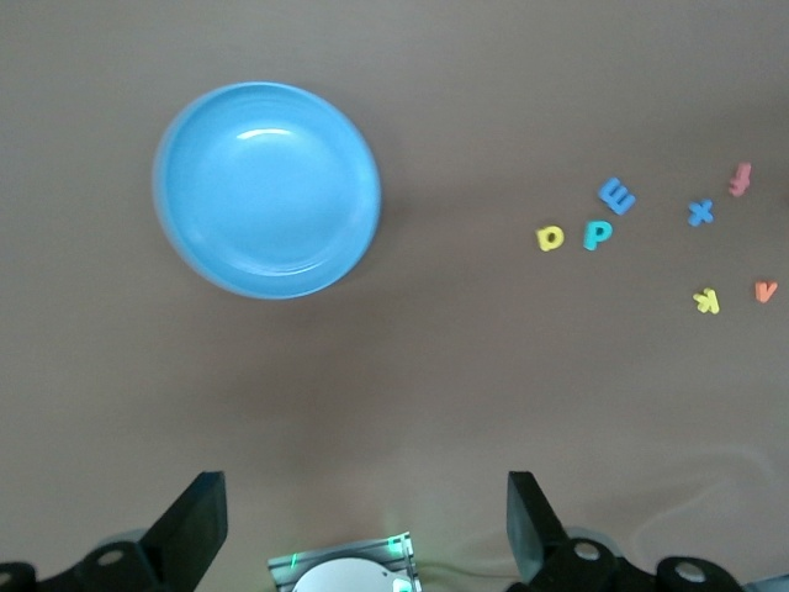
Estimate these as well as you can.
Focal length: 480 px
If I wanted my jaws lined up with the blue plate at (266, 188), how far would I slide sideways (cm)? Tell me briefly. Maybe 11.4 centimeters left.
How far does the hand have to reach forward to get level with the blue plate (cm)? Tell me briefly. 29.8 centimeters in the pointing direction.
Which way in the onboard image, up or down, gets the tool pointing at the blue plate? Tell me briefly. That's a move up.
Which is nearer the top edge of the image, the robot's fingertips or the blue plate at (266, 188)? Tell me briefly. The blue plate at (266, 188) is nearer the top of the image than the robot's fingertips.
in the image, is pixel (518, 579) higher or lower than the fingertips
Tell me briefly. In the image, pixel (518, 579) appears lower than the fingertips.
